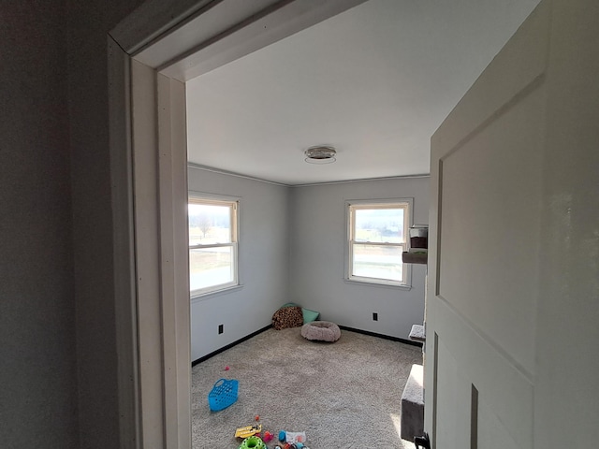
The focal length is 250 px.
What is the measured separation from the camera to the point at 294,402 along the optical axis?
245 cm

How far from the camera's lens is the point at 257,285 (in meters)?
4.00

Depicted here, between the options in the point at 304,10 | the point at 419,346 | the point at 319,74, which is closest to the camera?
the point at 304,10

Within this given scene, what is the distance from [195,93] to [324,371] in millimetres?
3042

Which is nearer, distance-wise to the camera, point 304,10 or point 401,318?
point 304,10

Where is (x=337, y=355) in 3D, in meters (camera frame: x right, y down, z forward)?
(0.50, 1.73, 3.33)

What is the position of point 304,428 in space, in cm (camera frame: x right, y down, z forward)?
(4, 171, 213)

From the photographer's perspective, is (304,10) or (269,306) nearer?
(304,10)

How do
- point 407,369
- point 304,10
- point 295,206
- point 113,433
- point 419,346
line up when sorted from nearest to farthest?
point 304,10 → point 113,433 → point 407,369 → point 419,346 → point 295,206

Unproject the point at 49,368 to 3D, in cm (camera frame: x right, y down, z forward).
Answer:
(-58, 34, 59)

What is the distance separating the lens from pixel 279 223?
441 cm

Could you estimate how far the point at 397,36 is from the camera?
89 cm

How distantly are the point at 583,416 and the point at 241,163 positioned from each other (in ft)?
9.45

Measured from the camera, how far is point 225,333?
347 centimetres

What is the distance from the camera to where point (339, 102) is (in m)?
1.37

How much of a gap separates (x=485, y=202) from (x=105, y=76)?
88cm

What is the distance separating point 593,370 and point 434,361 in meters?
0.74

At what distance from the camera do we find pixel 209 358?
3.23 meters

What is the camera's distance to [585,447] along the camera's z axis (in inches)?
11.5

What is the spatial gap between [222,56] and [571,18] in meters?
0.54

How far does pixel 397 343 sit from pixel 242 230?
9.11ft

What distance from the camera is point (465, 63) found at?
3.37 ft

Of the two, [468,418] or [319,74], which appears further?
[319,74]
